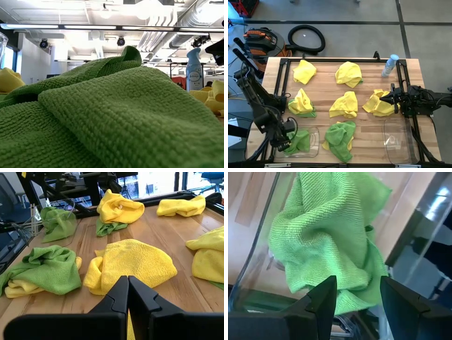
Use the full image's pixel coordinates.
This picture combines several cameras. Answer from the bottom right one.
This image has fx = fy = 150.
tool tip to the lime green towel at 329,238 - 60 mm.
